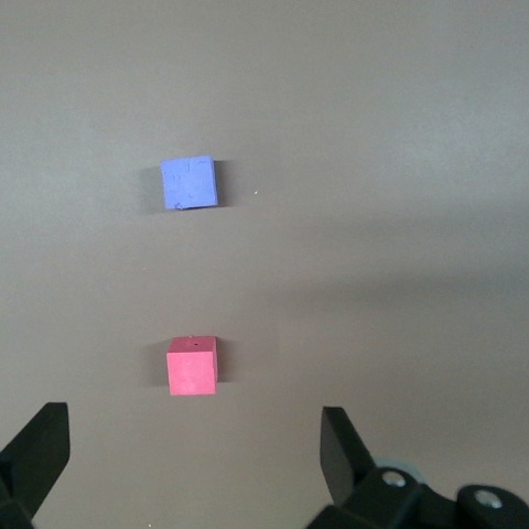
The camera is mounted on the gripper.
### Distance of the pinkish-red block at <191, 355> from the gripper fingertips?
(A) 0.389 m
(B) 0.186 m
A

### Q: in the tool frame, how should the end effector translate to align with the purple block at <189, 176>?
(A) left 0.031 m, down 0.142 m
(B) right 0.031 m, down 0.142 m
(C) left 0.031 m, up 0.142 m
(D) right 0.031 m, up 0.142 m
C

### How far does the hand need to go straight ahead to be even with the purple block at <189, 176>?
(A) 0.362 m
(B) 0.245 m
A

